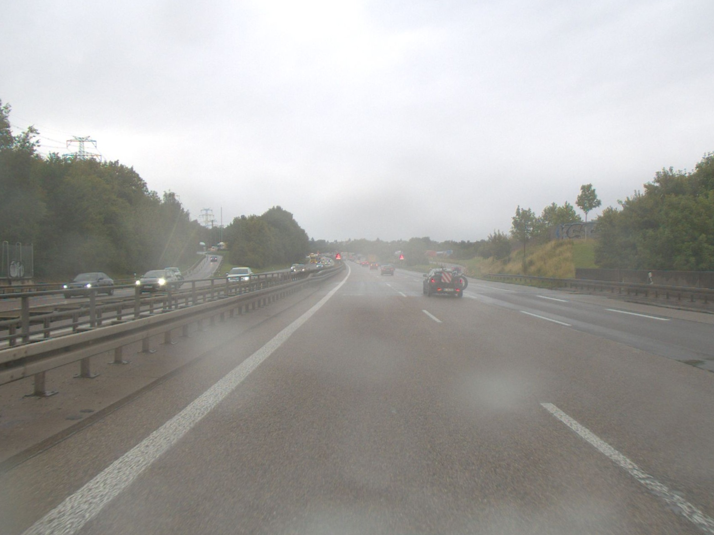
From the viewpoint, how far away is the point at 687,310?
26908 millimetres

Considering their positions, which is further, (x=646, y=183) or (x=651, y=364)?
(x=646, y=183)

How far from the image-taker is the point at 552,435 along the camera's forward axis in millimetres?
6819

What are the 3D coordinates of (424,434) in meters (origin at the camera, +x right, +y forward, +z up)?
(0.62, 6.76, -1.47)

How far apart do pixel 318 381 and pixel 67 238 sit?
209 ft

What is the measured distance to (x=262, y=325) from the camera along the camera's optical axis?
18.9 metres

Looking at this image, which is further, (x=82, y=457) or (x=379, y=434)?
(x=379, y=434)

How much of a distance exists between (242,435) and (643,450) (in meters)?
3.59

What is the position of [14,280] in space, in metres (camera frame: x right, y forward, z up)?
(-24.54, 53.67, -0.85)

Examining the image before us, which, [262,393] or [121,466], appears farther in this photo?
[262,393]

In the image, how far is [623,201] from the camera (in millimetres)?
50808

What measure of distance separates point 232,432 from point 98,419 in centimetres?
147

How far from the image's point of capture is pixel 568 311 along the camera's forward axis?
1039 inches

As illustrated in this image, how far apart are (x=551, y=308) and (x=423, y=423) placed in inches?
849

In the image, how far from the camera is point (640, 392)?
9264 mm

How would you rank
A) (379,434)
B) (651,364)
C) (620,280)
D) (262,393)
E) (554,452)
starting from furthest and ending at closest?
(620,280)
(651,364)
(262,393)
(379,434)
(554,452)

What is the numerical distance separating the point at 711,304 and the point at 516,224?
49041 millimetres

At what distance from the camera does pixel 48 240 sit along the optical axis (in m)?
65.8

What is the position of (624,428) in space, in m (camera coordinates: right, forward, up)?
(2.66, 7.22, -1.52)

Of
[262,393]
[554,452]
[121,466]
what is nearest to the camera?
[121,466]

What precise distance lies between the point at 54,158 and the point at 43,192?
430 centimetres

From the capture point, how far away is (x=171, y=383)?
32.0 feet

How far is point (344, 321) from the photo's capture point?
20.2 m
